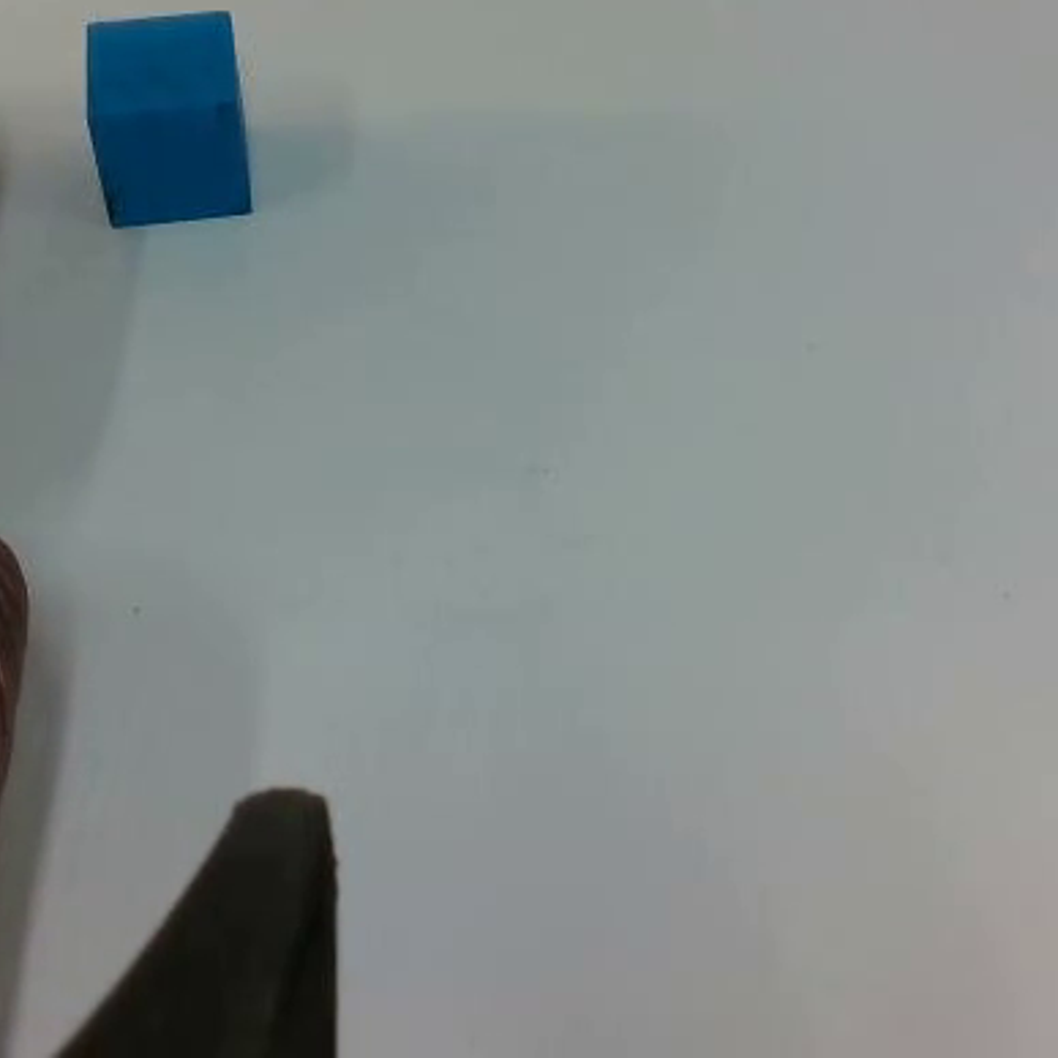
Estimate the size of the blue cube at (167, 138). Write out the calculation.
Real size ≈ 6.8 cm
Opposite edges: (154, 16), (176, 220)
Size in the image = √((176 − 154)² + (220 − 16)²) = 205 px
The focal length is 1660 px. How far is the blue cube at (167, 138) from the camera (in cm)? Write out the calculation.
Depth = focal length × real size / size in the image = 1660 × 6.8 / 205 = 55.1 cm
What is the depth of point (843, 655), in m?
0.45
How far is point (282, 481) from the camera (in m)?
0.50
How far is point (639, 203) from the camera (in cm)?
57.1
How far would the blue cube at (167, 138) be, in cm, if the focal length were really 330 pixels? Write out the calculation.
Depth = focal length × real size / size in the image = 330 × 6.8 / 205 = 10.9 cm
